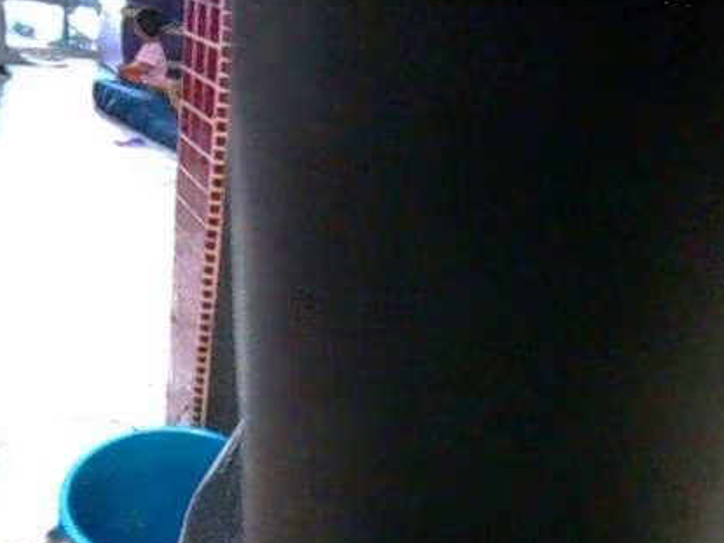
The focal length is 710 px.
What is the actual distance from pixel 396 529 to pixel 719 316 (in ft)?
0.132

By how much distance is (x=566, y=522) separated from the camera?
7.3 centimetres

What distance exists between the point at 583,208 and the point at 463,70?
0.016m

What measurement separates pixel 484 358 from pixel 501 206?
1.4 cm

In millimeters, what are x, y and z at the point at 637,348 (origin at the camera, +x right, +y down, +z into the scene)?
(25, 7, 65)

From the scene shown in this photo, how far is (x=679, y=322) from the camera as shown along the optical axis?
0.212 ft

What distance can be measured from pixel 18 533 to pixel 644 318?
3.905 feet

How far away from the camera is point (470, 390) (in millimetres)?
69

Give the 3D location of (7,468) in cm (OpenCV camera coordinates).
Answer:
(-59.9, 33.3, 115.9)

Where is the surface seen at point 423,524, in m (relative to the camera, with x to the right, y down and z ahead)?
(0.007, 0.028, 0.078)

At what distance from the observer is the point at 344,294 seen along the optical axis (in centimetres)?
6.9

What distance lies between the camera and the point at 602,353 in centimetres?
6.6

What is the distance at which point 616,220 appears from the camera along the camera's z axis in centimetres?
6.3

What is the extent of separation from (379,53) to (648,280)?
0.031 m

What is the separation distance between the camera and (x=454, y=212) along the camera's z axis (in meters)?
0.064

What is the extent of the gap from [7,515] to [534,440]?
120.6 centimetres

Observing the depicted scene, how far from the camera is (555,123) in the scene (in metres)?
0.062

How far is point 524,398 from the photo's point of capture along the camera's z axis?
6.8 centimetres
